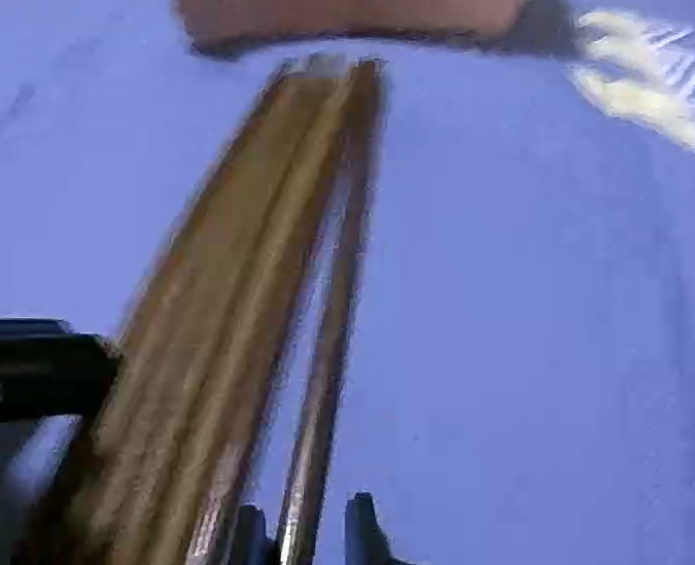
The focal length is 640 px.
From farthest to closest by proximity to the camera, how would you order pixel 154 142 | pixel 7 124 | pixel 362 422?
pixel 7 124
pixel 154 142
pixel 362 422

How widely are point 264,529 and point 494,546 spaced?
1.82 inches

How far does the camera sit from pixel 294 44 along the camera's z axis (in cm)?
26.7

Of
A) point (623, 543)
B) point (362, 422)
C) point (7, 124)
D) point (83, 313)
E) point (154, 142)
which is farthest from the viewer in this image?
point (7, 124)

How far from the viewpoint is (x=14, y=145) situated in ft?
0.792

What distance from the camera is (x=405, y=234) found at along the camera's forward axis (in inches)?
7.03

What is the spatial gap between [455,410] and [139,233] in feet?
0.368

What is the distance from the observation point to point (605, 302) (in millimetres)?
156

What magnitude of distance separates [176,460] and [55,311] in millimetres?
69

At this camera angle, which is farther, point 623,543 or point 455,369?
point 455,369

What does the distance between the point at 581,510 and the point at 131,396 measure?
0.351ft

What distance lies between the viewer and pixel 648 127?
0.690ft

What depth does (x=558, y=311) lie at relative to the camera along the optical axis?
0.155 m

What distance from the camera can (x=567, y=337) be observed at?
0.490 ft

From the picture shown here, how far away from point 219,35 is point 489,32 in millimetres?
120

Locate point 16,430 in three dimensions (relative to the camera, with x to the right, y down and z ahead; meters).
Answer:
(-0.087, 0.037, 0.146)

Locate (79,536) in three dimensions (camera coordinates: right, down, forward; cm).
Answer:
(-5.8, 5.4, 12.0)

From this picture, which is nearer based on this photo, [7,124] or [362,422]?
[362,422]

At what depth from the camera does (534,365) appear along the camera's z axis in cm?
14.5

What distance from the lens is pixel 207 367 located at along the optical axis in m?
0.149

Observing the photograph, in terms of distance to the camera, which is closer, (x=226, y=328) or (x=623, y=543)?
(x=623, y=543)

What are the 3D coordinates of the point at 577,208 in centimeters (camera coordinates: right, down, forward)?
(6.9, -2.4, 18.1)

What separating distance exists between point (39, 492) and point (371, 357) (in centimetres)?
8.7
